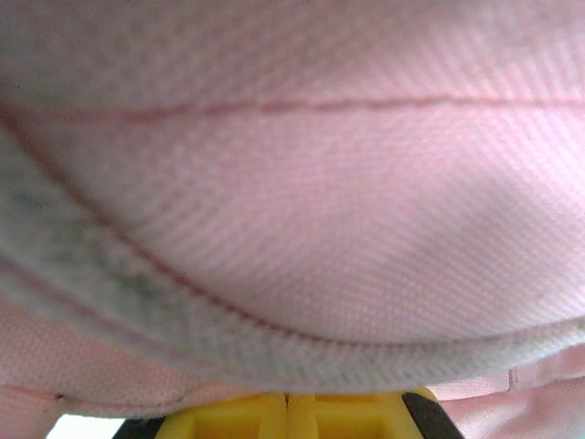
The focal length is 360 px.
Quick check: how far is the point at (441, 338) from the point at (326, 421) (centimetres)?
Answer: 2.5 cm
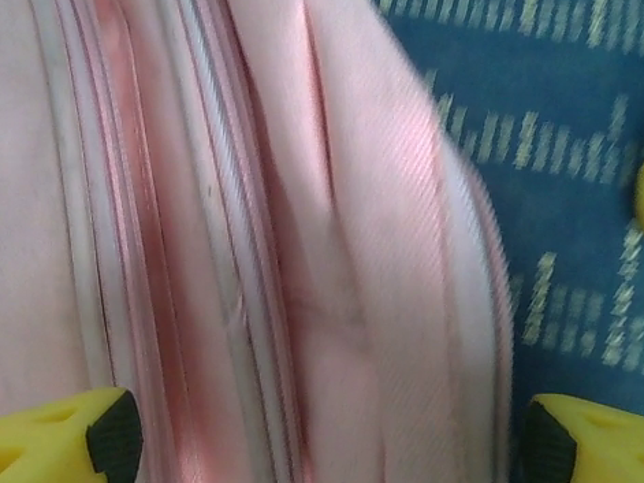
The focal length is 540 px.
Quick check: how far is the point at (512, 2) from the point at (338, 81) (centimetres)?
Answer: 5.1 cm
